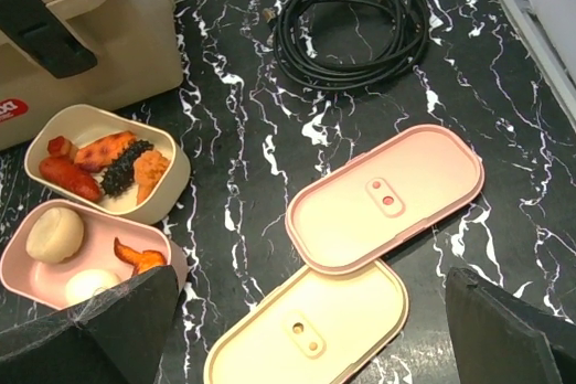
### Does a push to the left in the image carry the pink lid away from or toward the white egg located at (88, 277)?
Toward

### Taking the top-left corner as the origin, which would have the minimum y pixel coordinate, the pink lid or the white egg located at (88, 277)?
The pink lid

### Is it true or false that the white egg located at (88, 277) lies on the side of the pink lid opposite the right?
True

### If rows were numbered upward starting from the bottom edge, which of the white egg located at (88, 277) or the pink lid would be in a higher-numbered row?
The pink lid

